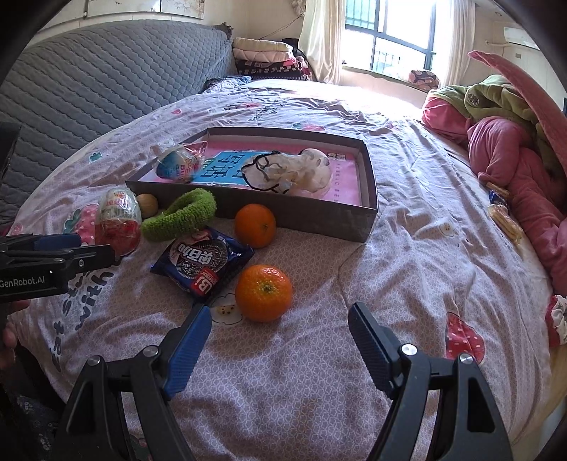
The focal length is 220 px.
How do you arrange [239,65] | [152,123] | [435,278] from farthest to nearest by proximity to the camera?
[239,65] → [152,123] → [435,278]

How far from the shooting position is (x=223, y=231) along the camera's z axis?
20.3cm

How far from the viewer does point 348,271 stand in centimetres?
17.4

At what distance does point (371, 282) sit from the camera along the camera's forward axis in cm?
16.4

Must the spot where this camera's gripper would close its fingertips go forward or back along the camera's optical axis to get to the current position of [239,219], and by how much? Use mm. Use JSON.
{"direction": "forward", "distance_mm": 52}

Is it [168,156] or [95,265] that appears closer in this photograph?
[95,265]

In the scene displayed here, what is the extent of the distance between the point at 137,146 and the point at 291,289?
18.72 inches

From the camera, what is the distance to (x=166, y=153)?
22.8 centimetres

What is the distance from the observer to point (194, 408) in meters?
0.099

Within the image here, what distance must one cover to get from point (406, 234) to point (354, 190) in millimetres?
84

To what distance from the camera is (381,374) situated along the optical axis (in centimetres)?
6.8

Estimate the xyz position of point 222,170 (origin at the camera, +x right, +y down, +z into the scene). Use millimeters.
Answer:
(-84, -112, 290)

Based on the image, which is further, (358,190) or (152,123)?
(152,123)

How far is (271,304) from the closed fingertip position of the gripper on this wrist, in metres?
0.011

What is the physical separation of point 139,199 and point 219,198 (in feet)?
0.338

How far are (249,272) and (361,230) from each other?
0.112 meters

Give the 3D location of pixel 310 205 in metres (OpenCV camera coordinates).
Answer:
(0.025, -0.038, 0.187)

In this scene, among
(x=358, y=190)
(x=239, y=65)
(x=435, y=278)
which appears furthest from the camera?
(x=239, y=65)

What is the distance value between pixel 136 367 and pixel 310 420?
10.1 centimetres

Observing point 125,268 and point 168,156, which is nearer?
point 125,268

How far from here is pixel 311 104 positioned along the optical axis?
2.007 ft

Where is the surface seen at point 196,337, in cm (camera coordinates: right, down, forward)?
(-4.0, 4.2, 9.2)

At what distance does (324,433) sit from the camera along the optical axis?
9.3 centimetres

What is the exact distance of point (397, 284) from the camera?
0.162 metres

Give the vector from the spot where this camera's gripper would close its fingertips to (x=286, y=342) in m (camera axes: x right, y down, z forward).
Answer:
(0.002, 0.026, 0.007)

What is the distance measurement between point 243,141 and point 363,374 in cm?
40.5

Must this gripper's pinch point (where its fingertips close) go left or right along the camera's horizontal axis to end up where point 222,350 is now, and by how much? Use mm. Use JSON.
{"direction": "left", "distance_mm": 41}
